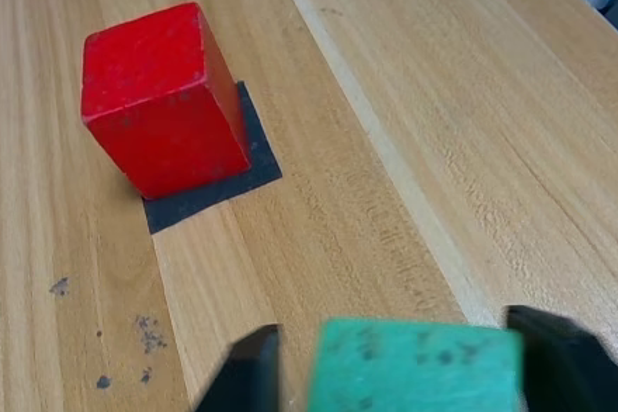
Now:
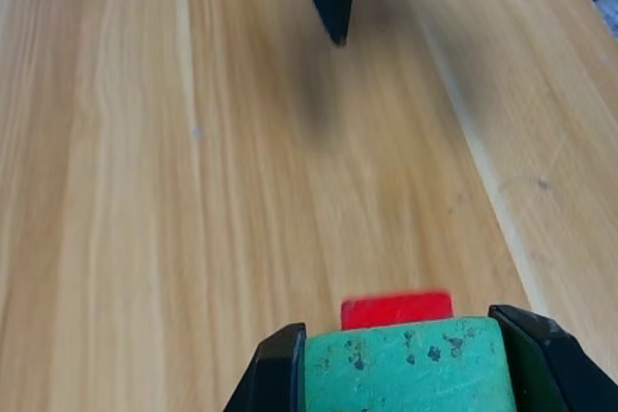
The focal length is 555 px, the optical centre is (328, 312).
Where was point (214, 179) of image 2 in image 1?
[2, 22]
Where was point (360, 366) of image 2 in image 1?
moved
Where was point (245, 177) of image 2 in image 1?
[34, 14]
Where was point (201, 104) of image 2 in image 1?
out of view
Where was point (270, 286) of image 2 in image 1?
[58, 98]
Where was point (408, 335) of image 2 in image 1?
moved
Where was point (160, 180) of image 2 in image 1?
out of view
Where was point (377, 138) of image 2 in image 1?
out of view
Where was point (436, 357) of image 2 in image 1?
moved
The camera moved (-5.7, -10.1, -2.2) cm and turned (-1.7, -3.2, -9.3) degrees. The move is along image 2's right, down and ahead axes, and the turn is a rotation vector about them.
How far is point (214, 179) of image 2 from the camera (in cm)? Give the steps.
Match in image 1: (2, 22)
Lens distortion: small
With the camera's turn undone = (2, 22) rotated by (1.7, 3.2, 9.3) degrees = (88, -37)
Parallax in y = -37 - 179 = -216 px
Pixels from centre = -37 - 312 = -349 px
Depth = (focal length * move down - pixels from centre * move ahead) / parallax = (555 * (-10.1) - (-349) * (-2.2)) / (-216) = (-5605.5 - 767.8) / (-216) = -6373.3 / (-216) = 29.5 cm
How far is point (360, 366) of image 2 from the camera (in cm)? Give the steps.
Match in image 1: it moved, so can't triangulate
Depth by eye ≈ 11.2 cm
